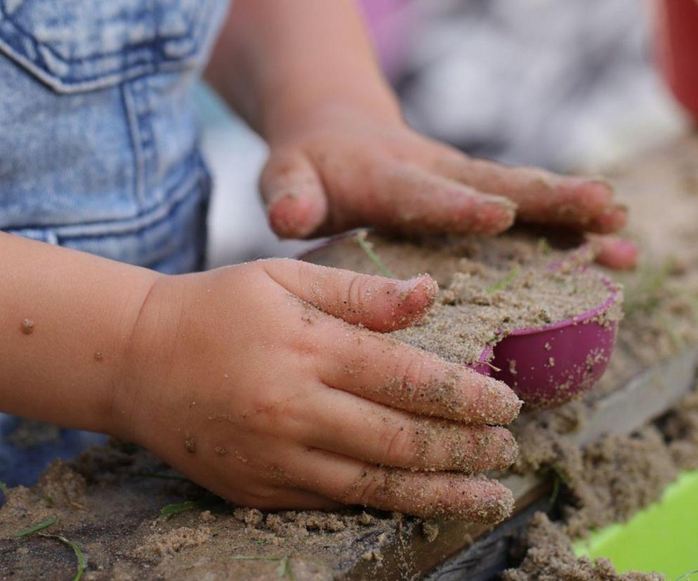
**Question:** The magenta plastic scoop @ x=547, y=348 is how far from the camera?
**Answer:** Approx. 14.1 in.

